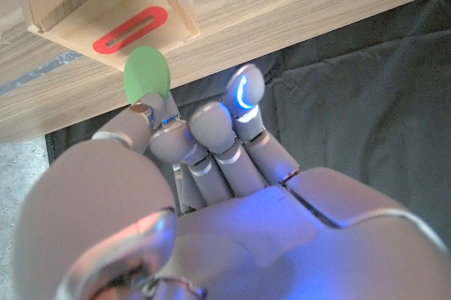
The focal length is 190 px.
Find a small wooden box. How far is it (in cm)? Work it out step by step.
Location: (101, 27)
Edges: (39, 35), (196, 35)
Size in pixels = 196 - 39 = 157 px
True size ≈ 11.6 cm
Distance = focal length * true size / size in pixels = 190 * 11.6 / 157 = 14.0 cm
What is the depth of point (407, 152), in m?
0.455
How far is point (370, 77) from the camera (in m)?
0.447
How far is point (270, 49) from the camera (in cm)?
44.8
